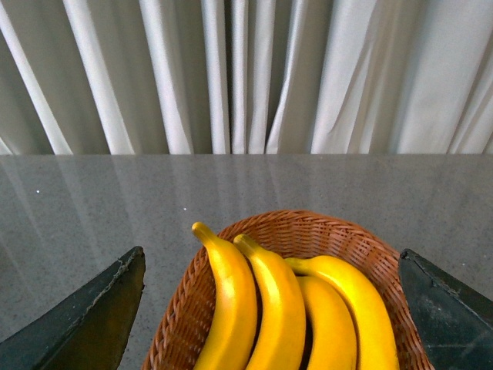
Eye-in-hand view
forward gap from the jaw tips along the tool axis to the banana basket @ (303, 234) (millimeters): 234
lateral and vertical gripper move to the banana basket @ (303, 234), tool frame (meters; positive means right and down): (0.064, 0.177)
